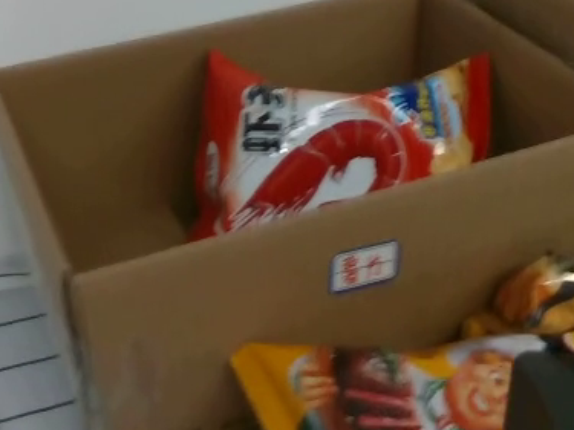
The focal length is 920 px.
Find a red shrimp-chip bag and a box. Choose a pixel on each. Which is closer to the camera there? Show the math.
Red shrimp-chip bag: pixel (283, 152), depth ≈ 51.6 cm
Box: pixel (100, 124), depth ≈ 57.9 cm
Comparison: 51.6 < 57.9
Closer: red shrimp-chip bag
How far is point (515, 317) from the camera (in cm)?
46.3
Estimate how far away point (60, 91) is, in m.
0.557
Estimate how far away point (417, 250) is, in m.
0.447
